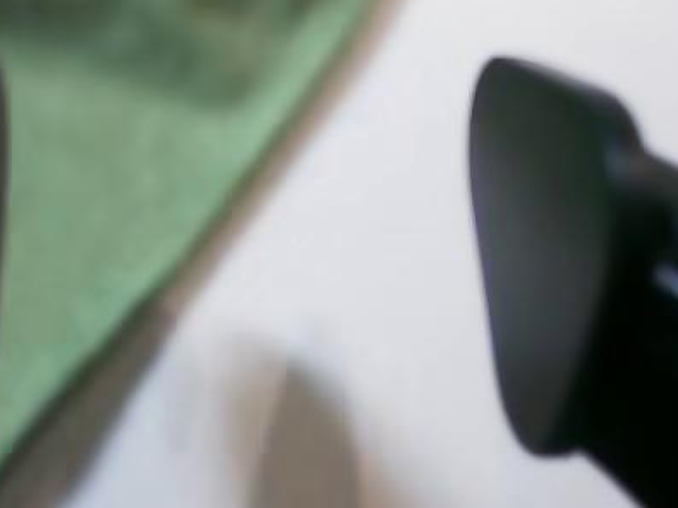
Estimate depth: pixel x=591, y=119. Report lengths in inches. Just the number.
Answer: 3.3
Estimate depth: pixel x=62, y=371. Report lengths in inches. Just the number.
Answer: 5.9
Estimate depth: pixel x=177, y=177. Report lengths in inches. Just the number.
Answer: 6.1
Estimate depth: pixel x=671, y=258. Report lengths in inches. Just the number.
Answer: 3.0
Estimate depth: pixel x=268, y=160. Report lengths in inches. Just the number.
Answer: 6.2
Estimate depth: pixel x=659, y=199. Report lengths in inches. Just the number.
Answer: 3.1
